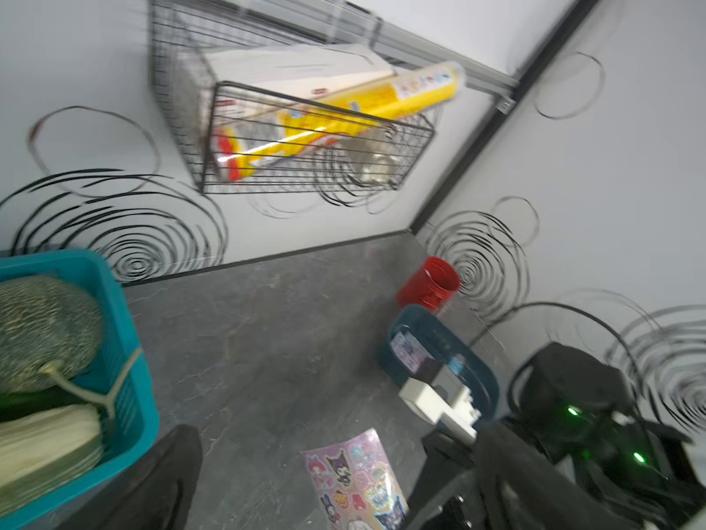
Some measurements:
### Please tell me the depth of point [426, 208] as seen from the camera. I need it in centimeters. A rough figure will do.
approximately 92 cm

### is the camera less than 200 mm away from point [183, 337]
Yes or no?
no

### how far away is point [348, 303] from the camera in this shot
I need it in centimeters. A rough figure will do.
approximately 65 cm

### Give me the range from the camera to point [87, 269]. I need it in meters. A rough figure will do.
approximately 0.37 m

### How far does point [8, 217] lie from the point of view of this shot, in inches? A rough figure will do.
approximately 13 in

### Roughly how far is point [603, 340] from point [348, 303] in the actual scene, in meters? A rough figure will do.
approximately 0.57 m

